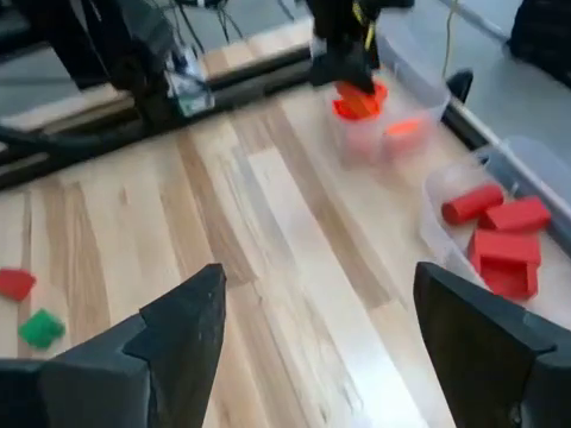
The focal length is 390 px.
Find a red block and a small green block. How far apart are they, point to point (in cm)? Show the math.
Red block: at (521, 215), depth ≈ 40.4 cm
Small green block: at (43, 327), depth ≈ 40.6 cm
Gap across the image ≈ 52.1 cm
Depth gap = 40.6 - 40.4 = 0.2 cm
Distance = √(gap across the image² + depth gap²) = √(52.1² + 0.2²) = 52.1 cm
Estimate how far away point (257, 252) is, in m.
0.46
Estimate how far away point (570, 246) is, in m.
0.40
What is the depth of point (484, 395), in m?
0.07
